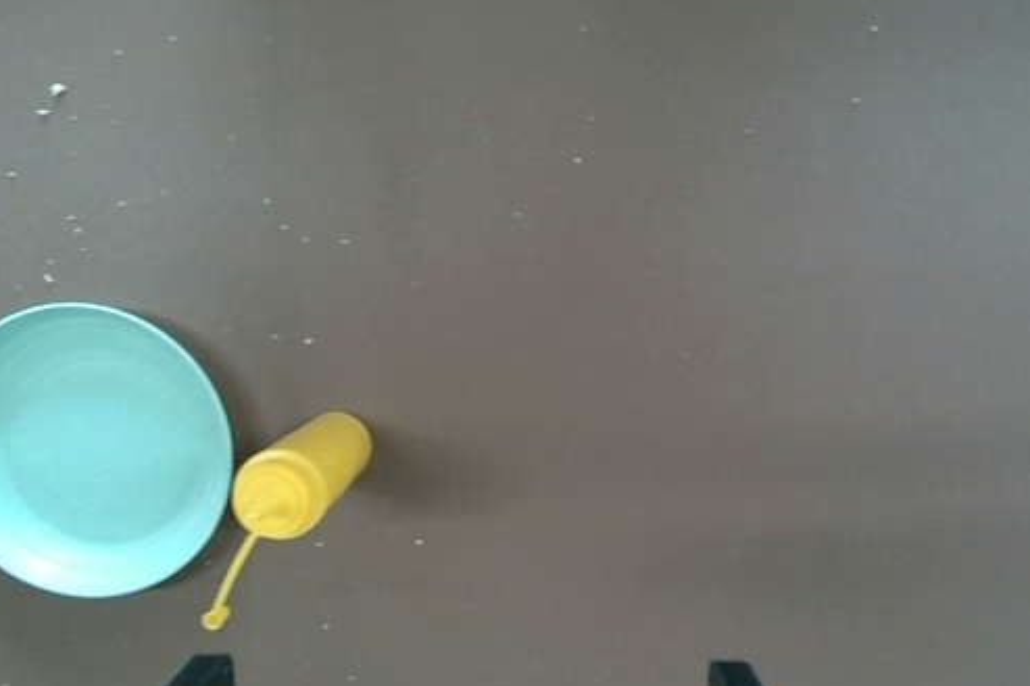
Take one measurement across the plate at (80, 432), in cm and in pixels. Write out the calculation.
True size ≈ 19.6 cm
Edge pixels: (81, 305), (81, 595)
Size in the image = 595 − 305 = 290 px
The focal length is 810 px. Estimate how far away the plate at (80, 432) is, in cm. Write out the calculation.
Depth = focal length × true size ÷ size in the image = 810 × 19.6 ÷ 290 = 54.7 cm
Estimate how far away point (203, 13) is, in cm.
51.6
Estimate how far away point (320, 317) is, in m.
0.54
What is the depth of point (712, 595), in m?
0.57
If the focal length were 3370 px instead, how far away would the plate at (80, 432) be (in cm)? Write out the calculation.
Depth = focal length × true size ÷ size in the image = 3370 × 19.6 ÷ 290 = 227.8 cm
